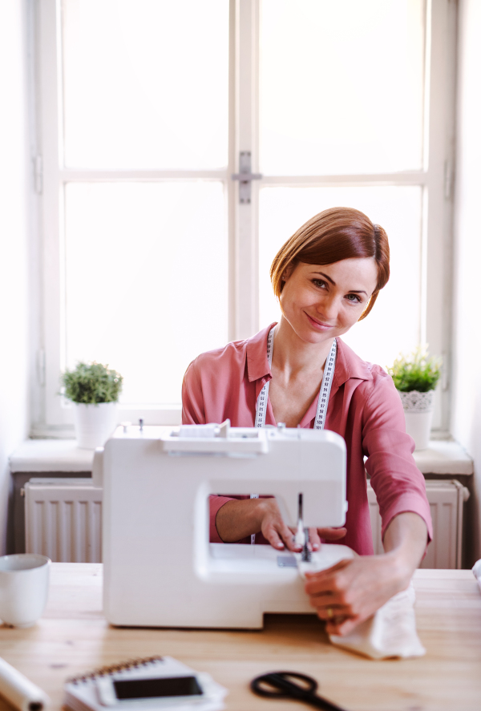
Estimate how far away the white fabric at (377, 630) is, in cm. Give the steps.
Edge pixels: (329, 637), (418, 637)
Real size parallel to the image plane ≈ 14.1 cm
Size in pixels = 418 − 329 = 89 px
Focal length ≈ 640 px
Depth = focal length × real size ÷ size in pixels = 640 × 14.1 ÷ 89 = 101.4 cm
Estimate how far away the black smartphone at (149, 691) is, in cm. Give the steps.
Edge pixels: (98, 693), (199, 683)
Real size parallel to the image plane ≈ 13.7 cm
Size in pixels = √((199 − 98)² + (693 − 683)²) = 101 px
Depth = focal length × real size ÷ size in pixels = 640 × 13.7 ÷ 101 = 86.8 cm
